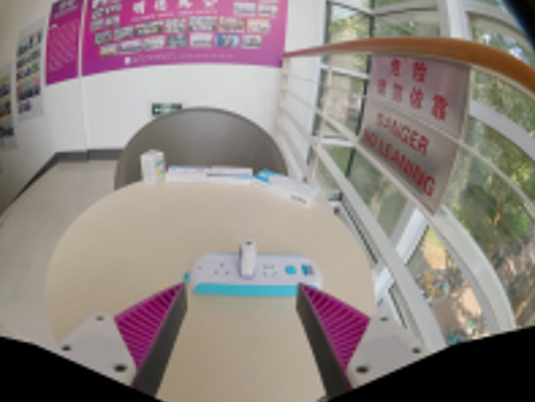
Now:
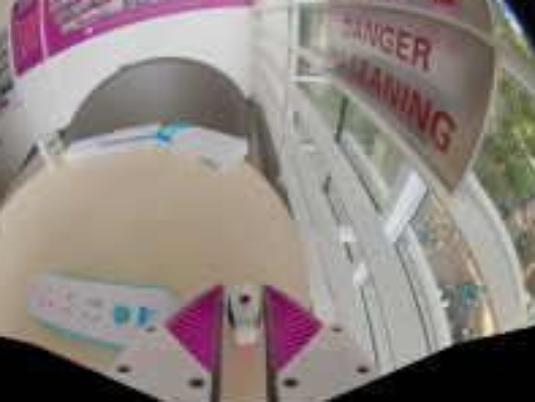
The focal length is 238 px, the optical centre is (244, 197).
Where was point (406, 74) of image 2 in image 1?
[413, 156]
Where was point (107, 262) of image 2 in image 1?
hidden
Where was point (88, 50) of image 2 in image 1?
[123, 80]
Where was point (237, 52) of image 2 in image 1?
[262, 109]
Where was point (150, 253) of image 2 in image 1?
[282, 245]
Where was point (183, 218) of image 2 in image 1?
[294, 228]
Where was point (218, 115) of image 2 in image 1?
[260, 167]
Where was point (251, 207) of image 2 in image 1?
[330, 225]
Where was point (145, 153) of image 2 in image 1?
[247, 188]
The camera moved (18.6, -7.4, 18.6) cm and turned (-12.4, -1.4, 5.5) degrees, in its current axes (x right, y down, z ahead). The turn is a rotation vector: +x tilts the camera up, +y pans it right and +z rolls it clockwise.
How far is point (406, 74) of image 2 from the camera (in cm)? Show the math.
Same point in image 1: (413, 156)
Lens distortion: too large to triangulate
Depth ~ 19.8 cm
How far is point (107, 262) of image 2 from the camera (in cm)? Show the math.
Same point in image 1: hidden, so can't triangulate
Depth ~ 23.2 cm
